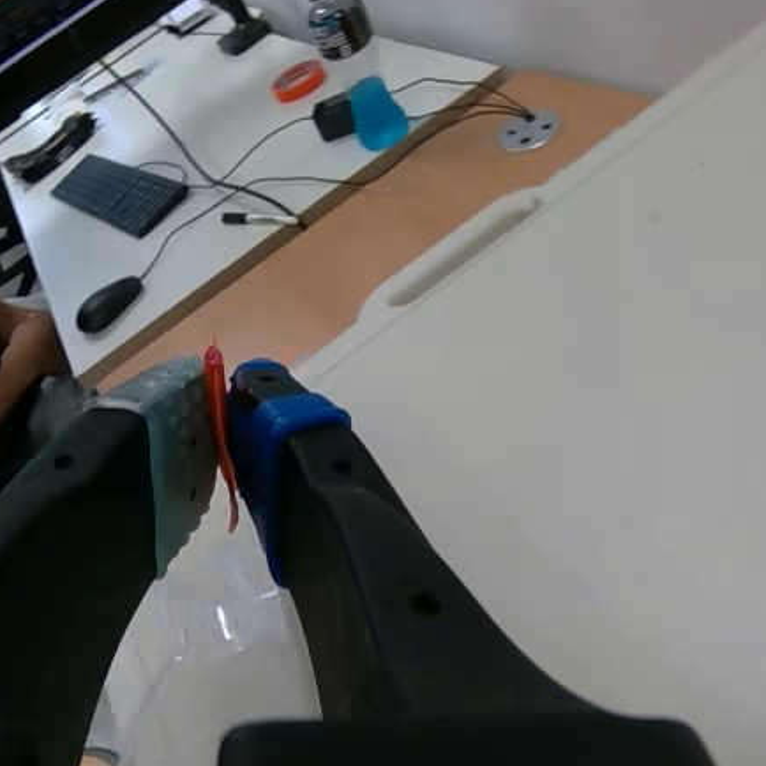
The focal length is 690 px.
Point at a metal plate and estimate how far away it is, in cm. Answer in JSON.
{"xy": [521, 135], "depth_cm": 78.7}
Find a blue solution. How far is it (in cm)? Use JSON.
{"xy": [380, 119], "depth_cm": 87.4}
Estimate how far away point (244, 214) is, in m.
0.919
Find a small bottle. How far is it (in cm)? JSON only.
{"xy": [337, 20], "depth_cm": 77.6}
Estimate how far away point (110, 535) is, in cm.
9.2
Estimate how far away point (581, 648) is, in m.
0.232
